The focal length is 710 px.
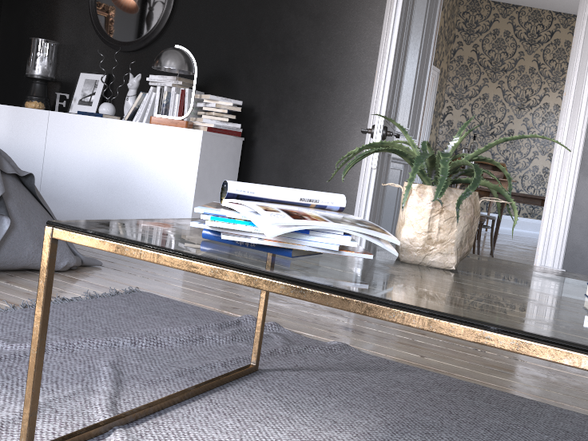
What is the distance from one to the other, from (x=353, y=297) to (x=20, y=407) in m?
1.13

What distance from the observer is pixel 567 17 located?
40.7 feet

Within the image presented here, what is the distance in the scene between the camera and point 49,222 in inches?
60.2

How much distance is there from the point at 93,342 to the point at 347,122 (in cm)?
302

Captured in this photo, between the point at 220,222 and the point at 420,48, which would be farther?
the point at 420,48

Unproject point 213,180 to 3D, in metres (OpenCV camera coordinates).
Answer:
(-0.58, -0.29, 5.08)

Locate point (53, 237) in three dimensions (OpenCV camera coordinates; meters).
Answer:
(-0.53, 0.04, 1.52)

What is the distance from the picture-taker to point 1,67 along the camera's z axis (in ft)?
21.8

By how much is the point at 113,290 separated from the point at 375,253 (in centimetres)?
203

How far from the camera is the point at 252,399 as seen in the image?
2.24 meters

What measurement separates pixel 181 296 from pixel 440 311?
259cm

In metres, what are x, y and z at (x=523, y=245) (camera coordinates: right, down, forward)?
(3.35, 0.37, 10.60)

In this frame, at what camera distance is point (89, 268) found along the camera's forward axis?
13.1ft

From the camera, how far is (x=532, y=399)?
2773mm

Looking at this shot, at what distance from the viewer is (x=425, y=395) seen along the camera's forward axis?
258 centimetres

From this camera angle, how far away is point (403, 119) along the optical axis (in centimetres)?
529

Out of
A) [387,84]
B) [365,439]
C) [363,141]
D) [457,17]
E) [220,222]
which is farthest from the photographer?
[457,17]

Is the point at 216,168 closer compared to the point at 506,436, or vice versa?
the point at 506,436

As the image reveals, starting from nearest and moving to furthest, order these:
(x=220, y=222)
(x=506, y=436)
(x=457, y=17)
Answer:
(x=220, y=222)
(x=506, y=436)
(x=457, y=17)

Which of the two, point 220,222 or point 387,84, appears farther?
point 387,84

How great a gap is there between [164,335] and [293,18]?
325 centimetres

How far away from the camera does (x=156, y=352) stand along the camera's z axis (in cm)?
258

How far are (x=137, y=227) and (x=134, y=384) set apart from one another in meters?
0.76
